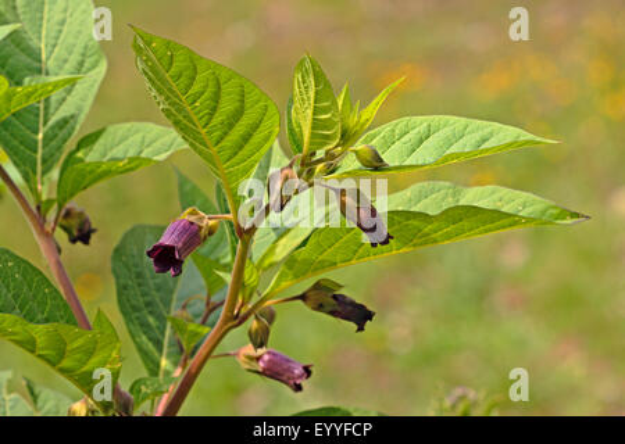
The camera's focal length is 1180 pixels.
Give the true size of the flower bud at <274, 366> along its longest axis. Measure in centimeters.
2.8 cm

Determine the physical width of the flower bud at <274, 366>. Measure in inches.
0.4 in

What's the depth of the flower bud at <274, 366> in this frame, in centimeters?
44.8 cm

